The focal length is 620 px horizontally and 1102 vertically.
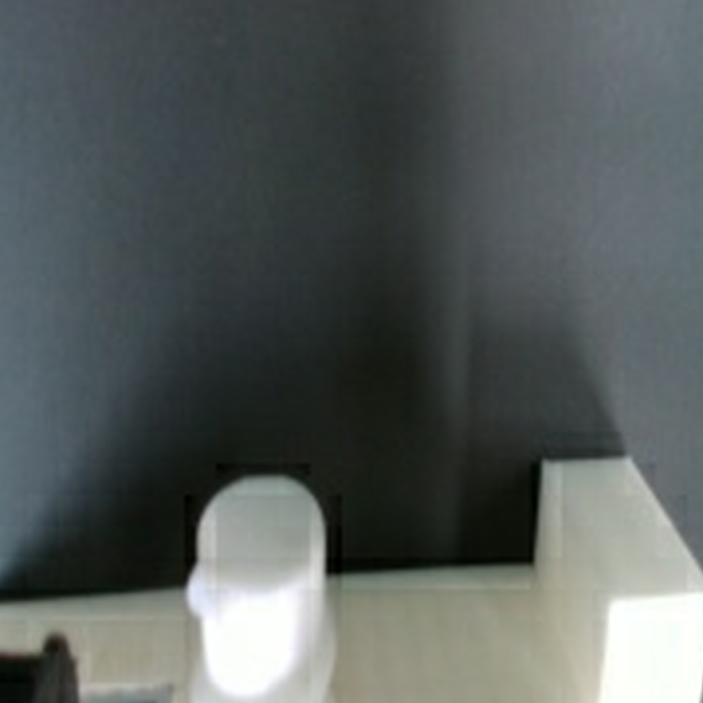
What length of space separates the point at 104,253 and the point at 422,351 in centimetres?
6.3

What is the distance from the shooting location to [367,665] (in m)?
0.121

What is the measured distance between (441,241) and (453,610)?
44 millimetres

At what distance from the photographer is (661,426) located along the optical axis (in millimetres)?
138

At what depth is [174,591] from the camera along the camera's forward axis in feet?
0.432

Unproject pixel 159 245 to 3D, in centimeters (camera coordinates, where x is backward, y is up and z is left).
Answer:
(-11.7, 1.1, 3.6)

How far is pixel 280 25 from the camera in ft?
0.365

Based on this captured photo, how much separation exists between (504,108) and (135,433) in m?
0.081

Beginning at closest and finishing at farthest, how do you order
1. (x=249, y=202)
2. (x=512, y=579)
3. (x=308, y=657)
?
(x=308, y=657), (x=249, y=202), (x=512, y=579)

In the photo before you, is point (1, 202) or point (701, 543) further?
point (701, 543)

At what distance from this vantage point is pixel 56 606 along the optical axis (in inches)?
5.06

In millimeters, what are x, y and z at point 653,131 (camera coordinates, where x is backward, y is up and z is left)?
(-124, 24, -60)

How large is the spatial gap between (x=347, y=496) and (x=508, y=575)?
38mm

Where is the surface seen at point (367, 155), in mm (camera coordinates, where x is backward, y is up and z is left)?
(-118, 21, -3)

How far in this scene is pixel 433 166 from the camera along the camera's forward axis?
12.0 cm

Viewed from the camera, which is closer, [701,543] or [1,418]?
[1,418]

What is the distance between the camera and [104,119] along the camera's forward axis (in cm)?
11.1

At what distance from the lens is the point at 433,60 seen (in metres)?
0.116

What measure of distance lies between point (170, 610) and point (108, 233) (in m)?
0.045

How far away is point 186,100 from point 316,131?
0.024 metres

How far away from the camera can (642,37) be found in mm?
120

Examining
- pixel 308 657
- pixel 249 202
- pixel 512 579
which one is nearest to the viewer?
pixel 308 657
